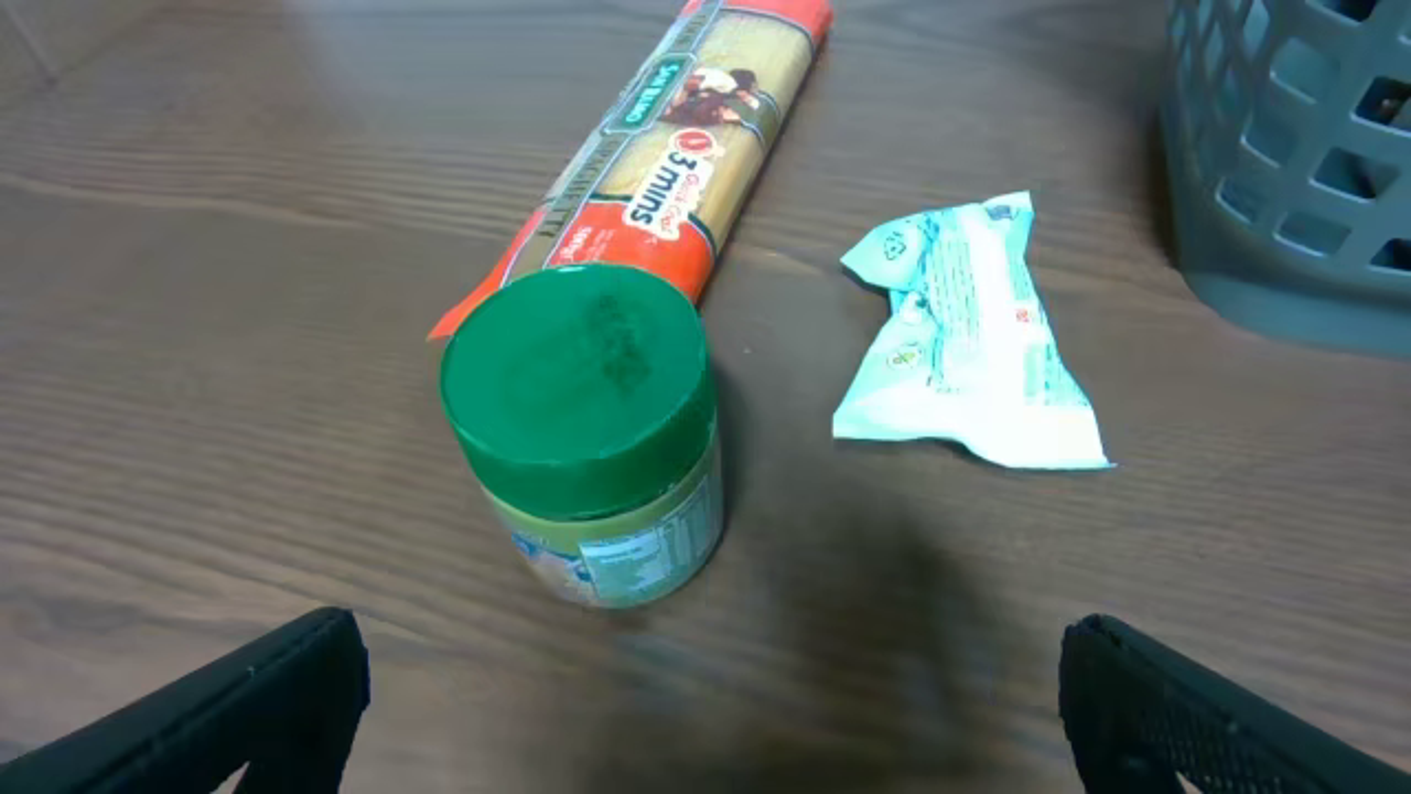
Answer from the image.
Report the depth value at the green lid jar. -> 16.5 centimeters.
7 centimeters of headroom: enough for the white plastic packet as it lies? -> Yes.
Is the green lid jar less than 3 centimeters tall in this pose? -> No.
